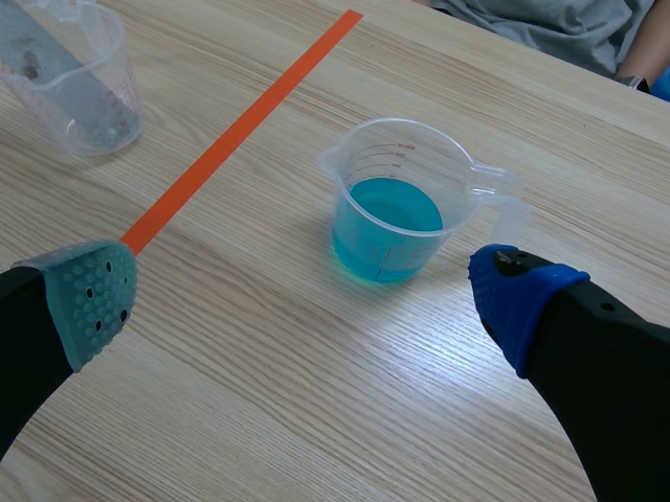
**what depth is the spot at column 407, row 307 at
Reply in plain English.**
Roughly 31cm.

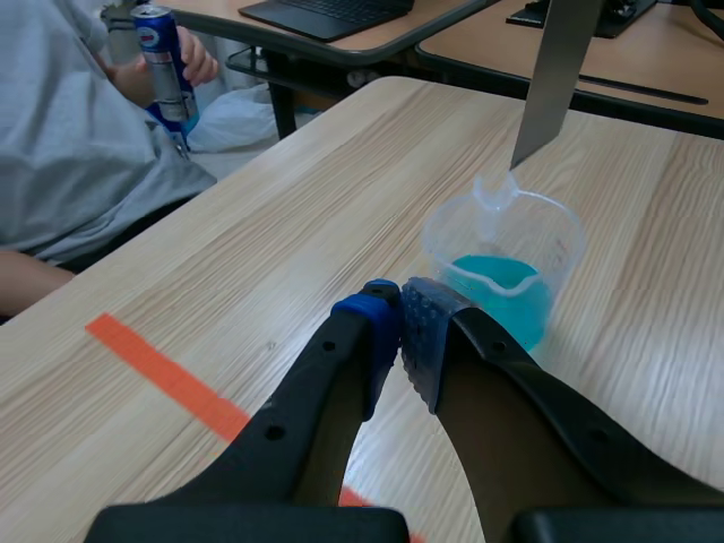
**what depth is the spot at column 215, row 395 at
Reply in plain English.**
Roughly 30cm.

